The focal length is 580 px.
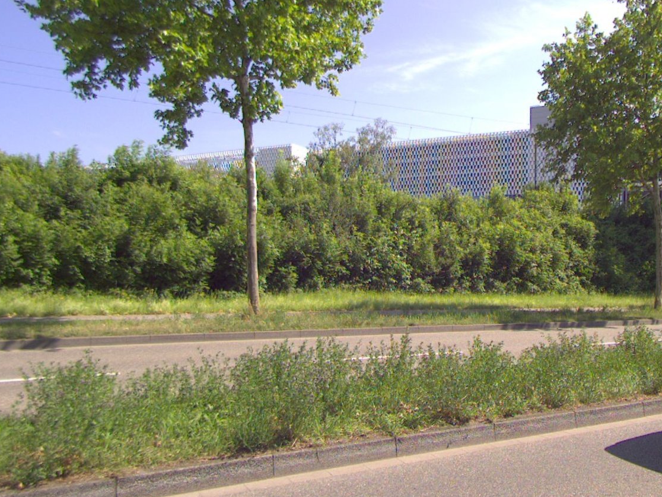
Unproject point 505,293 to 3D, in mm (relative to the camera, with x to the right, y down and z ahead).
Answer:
(8510, 2112, 27705)

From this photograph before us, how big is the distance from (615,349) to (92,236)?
20428 millimetres

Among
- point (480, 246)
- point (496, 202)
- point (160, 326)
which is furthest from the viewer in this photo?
point (496, 202)

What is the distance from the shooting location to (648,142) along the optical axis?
19.4 meters

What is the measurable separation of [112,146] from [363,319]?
20447mm

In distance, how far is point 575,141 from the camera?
65.8 ft

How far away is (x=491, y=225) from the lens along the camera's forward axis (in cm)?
3098

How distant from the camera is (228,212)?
27.2 meters

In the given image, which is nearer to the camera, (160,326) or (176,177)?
(160,326)

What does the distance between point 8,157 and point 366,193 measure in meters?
17.0

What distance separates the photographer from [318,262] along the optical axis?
27016 mm

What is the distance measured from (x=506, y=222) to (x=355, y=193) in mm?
8464

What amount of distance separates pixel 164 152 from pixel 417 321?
21.0 m

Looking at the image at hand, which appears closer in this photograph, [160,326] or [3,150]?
[160,326]

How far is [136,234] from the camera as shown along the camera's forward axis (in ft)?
83.7

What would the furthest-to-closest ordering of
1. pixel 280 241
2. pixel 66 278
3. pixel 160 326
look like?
pixel 280 241
pixel 66 278
pixel 160 326

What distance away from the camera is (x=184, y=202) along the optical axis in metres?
29.3

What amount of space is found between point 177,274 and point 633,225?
3337 centimetres

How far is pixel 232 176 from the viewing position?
2977cm

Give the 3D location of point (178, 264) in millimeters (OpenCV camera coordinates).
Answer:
(-5771, 606, 23455)

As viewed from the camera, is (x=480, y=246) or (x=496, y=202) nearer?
(x=480, y=246)

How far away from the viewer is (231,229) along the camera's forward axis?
25789 millimetres

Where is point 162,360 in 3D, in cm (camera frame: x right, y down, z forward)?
(-251, 163, 916)
